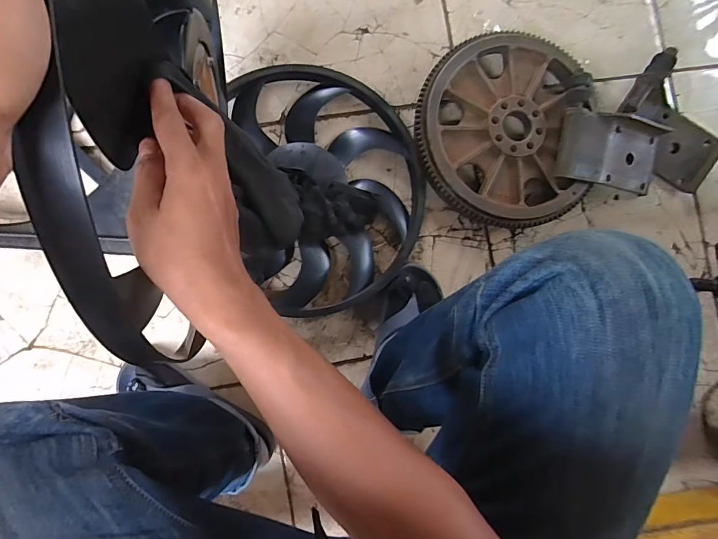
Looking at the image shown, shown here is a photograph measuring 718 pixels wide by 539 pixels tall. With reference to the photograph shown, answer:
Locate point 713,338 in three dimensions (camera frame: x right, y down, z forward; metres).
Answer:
(0.627, 0.123, 0.779)

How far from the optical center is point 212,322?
241 mm

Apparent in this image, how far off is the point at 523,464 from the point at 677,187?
2.296ft

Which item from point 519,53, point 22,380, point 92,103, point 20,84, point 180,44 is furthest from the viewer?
point 519,53

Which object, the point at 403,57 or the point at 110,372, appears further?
the point at 403,57

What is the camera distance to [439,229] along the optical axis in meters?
0.695

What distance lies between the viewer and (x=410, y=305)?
62.7 centimetres

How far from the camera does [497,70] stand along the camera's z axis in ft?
2.306

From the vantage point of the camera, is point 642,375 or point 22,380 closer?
point 642,375

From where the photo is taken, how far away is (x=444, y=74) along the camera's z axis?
2.145 feet

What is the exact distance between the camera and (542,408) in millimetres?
269

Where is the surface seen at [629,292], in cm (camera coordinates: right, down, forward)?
(14.9, 1.3, 23.9)

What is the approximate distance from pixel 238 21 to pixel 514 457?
719mm

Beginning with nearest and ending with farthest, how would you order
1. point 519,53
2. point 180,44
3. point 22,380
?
point 180,44 < point 22,380 < point 519,53

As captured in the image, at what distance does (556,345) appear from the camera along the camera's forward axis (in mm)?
257

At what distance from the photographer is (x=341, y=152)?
0.655 m

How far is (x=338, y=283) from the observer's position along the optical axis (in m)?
0.662

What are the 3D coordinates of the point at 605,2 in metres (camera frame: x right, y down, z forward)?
(0.430, -0.468, 0.752)

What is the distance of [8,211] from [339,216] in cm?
49.7

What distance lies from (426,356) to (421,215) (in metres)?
0.298

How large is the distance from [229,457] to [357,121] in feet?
1.753

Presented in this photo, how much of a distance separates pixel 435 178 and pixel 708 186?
0.503 m

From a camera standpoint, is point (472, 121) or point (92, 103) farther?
point (472, 121)
